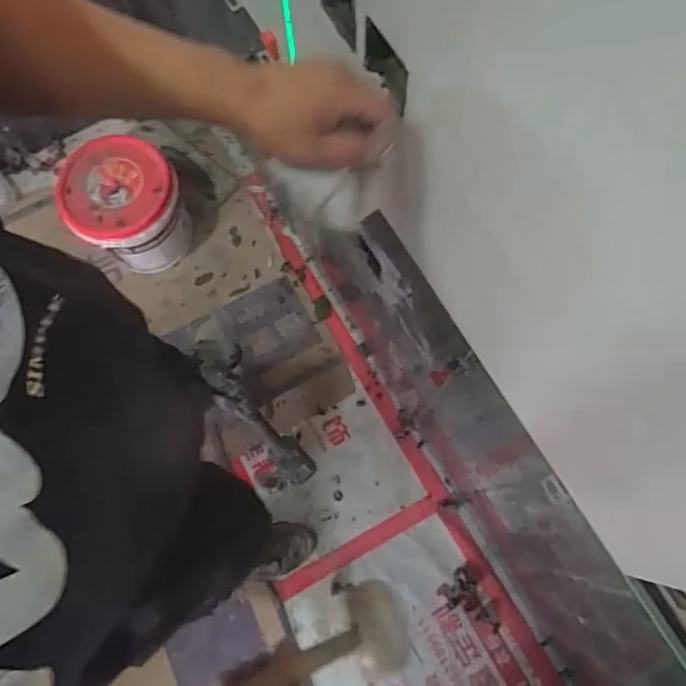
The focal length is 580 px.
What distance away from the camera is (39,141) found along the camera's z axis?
1.58 meters

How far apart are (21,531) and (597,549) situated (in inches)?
25.37

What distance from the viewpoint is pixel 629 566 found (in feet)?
1.97

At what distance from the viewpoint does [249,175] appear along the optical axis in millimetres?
1642

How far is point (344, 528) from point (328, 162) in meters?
1.04

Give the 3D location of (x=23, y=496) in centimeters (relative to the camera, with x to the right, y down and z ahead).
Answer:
(-13.8, 6.6, 25.1)

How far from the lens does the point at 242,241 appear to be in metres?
1.54

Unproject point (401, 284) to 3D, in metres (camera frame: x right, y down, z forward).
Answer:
(0.086, -0.086, 0.854)

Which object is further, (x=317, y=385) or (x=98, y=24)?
(x=317, y=385)

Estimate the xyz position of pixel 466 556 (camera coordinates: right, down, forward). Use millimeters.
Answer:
(278, 481, 1312)

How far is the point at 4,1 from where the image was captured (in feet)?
1.22

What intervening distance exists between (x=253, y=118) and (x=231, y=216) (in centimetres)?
113.5

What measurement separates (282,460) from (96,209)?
2.272 ft

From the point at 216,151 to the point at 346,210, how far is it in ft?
4.07

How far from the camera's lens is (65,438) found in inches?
17.95

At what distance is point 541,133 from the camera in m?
0.59

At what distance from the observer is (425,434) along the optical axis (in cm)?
136.3

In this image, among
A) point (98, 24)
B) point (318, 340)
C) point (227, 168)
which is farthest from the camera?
point (227, 168)

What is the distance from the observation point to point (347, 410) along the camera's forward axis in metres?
1.42

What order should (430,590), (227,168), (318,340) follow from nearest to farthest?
1. (430,590)
2. (318,340)
3. (227,168)

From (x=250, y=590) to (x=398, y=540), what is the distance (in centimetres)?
35.2

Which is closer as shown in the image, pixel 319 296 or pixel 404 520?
pixel 404 520

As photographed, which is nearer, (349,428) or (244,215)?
(349,428)
